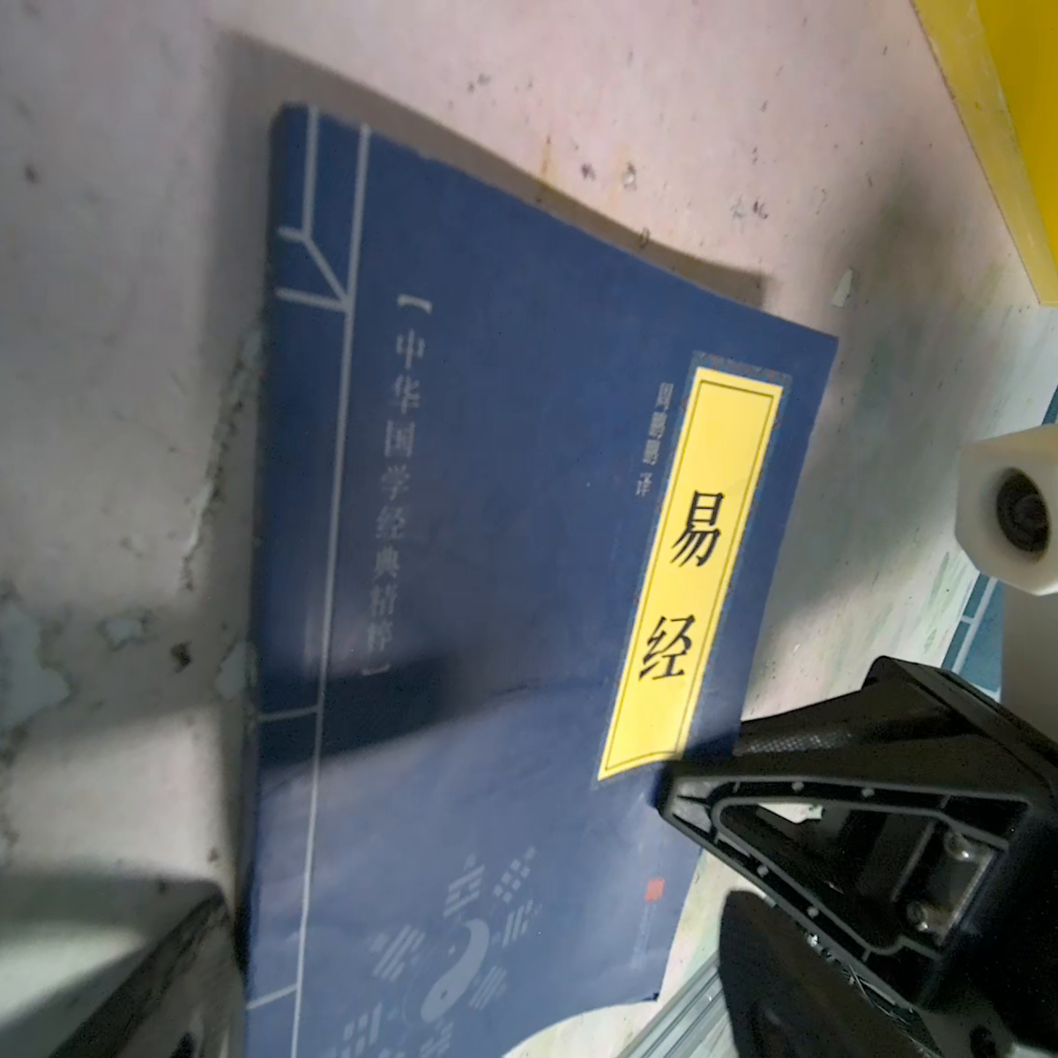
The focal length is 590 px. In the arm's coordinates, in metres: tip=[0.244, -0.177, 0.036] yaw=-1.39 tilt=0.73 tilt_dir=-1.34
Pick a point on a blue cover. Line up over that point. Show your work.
Blue cover: at (465, 897)
Spot straight below the gripper: (408, 857)
Gap right in the picture ≈ 0.011 m
Gap up in the picture ≈ -0.016 m
Picture right, in the arm's axes = (cos(yaw), sin(yaw)) = (cos(-1.39), sin(-1.39)) = (0.180, -0.984)
Picture up, in the arm's axes = (-sin(yaw), cos(yaw)) = (0.984, 0.180)
Move = gap right × picture right + gap up × picture up = 0.011 × (0.180, -0.984) + (-0.016) × (0.984, 0.180) = (-0.014, -0.014) m
Target = tip + move = (0.244, -0.177) + (-0.014, -0.014) = (0.230, -0.191) m
Length of the move = √((-0.014)² + (-0.014)²) = 0.01980 m
Lined up before the move (within 0.02 m)? 0.01980 < 0.02, so yes
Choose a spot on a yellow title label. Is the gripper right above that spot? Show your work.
Yellow title label: at (718, 453)
Spot straight below the gripper: (408, 857)
Gap right in the picture ≈ 0.074 m
Gap up in the picture ≈ 0.058 m
Picture right, in the arm's axes = (cos(yaw), sin(yaw)) = (cos(-1.39), sin(-1.39)) = (0.180, -0.984)
Picture up, in the arm's axes = (-sin(yaw), cos(yaw)) = (0.984, 0.180)
Move = gap right × picture right + gap up × picture up = 0.074 × (0.180, -0.984) + 0.058 × (0.984, 0.180) = (0.070, -0.062) m
Target = tip + move = (0.244, -0.177) + (0.070, -0.062) = (0.314, -0.239) m
Length of the move = √(0.070² + (-0.062)²) = 0.094 m
Lined up (within 0.02 m)? 0.094 ≥ 0.02, so no
